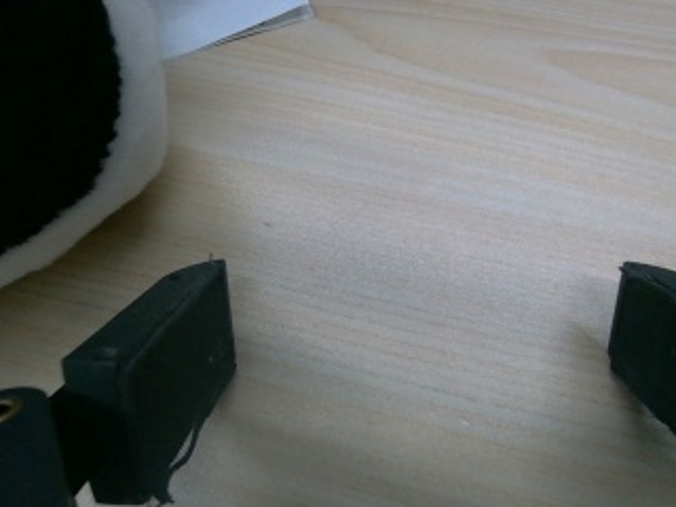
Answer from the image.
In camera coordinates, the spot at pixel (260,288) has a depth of 11 cm.
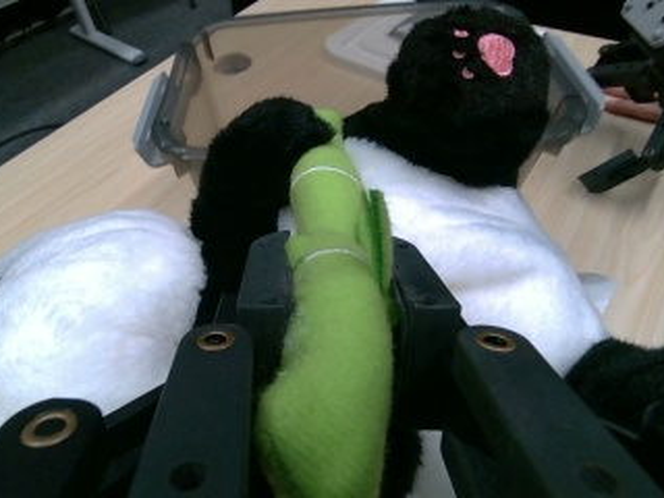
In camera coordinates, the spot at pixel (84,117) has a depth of 48 cm.
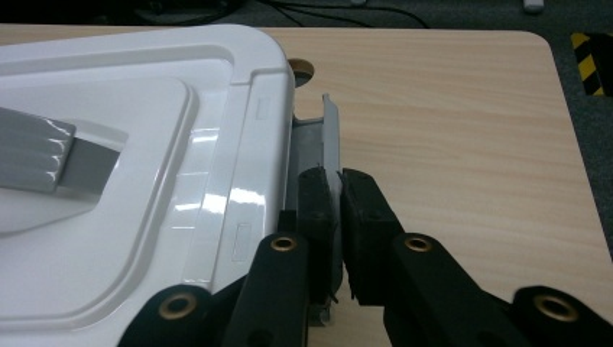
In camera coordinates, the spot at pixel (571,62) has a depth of 116 cm.
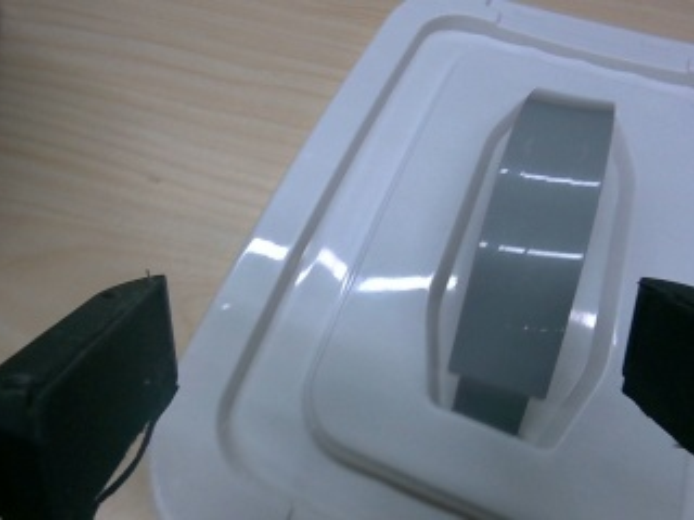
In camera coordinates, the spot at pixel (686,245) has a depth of 16 cm.
